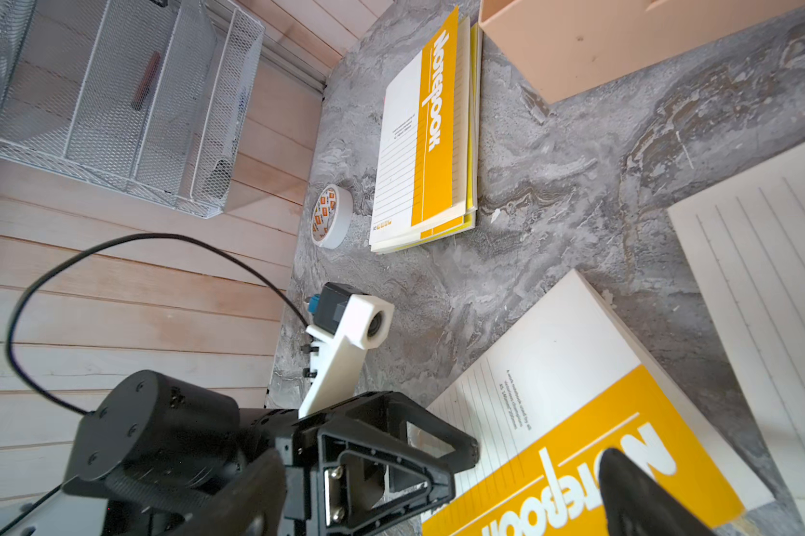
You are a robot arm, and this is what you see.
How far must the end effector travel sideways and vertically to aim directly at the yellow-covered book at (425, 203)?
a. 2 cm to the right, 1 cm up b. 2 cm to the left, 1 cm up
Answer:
b.
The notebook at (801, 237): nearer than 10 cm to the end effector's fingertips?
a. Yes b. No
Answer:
b.
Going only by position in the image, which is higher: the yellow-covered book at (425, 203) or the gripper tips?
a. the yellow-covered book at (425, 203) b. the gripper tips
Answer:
a.
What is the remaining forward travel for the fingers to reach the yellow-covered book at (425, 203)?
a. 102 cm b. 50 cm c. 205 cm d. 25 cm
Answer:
d.
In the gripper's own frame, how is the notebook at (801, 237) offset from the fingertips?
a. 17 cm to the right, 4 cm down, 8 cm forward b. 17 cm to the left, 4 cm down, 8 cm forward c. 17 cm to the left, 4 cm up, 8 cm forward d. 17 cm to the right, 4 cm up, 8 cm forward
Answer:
d.
